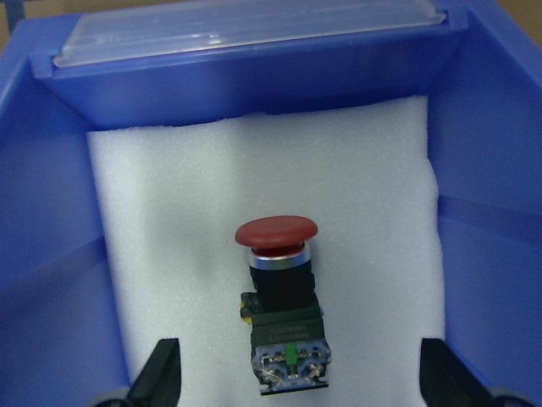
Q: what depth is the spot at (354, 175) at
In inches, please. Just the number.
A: 8.0
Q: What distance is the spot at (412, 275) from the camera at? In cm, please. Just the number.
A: 21.2
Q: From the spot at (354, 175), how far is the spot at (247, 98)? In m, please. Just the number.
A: 0.067
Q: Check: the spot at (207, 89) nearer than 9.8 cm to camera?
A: Nope
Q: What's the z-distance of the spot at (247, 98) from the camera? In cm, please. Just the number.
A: 18.8
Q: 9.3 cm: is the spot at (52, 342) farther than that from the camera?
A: Yep
